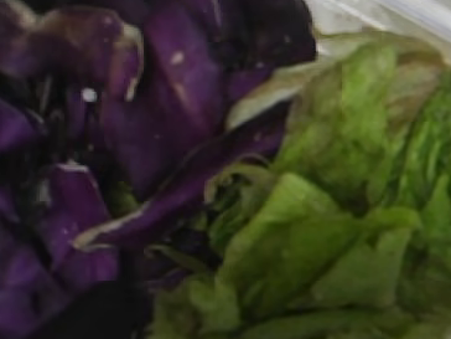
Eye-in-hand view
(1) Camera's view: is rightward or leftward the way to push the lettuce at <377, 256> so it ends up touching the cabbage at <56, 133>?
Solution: Leftward
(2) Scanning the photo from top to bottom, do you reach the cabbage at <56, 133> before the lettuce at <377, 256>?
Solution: Yes
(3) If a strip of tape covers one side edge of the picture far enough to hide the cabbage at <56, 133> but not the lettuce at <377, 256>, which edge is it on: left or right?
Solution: Left
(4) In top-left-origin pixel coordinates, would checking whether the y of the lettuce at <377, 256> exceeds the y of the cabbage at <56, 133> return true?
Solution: Yes
